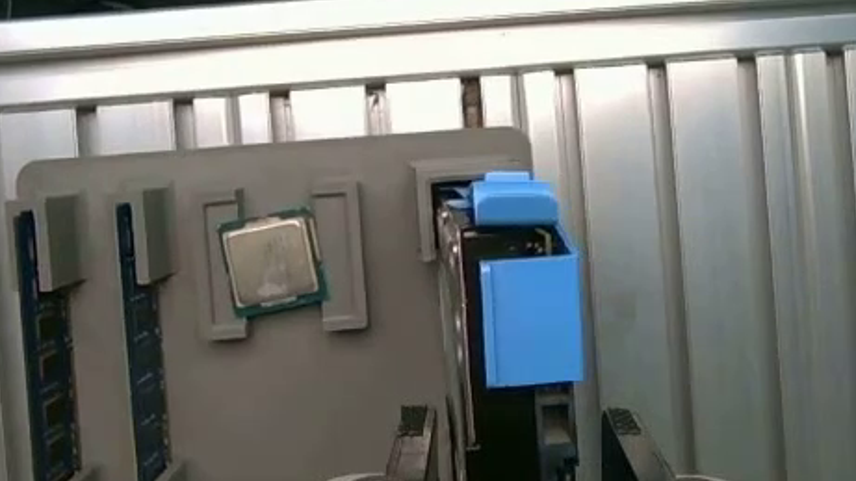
Horizontal direction for moving the grey parts tray seen at (348, 422) to the disk? (left/right)
Answer: Right
Going from the grey parts tray seen at (348, 422) to the processor chip seen at (272, 259), what are the camera-frame left/right, up/down and forward/back distances?
Answer: Left 2.7 centimeters, up 6.9 centimeters, back 1.4 centimeters
With fingers that open to 2 centimeters, is the processor chip too wide for the gripper to close around it? Write 1 for yes and 0 for no.
Answer: 1
In comparison to the grey parts tray seen at (348, 422), how is the disk placed relative to the camera: closer or farther?
Answer: Closer
The disk remains still. In the picture, must the grey parts tray seen at (348, 422) travel down or up to get to it?
Answer: Up
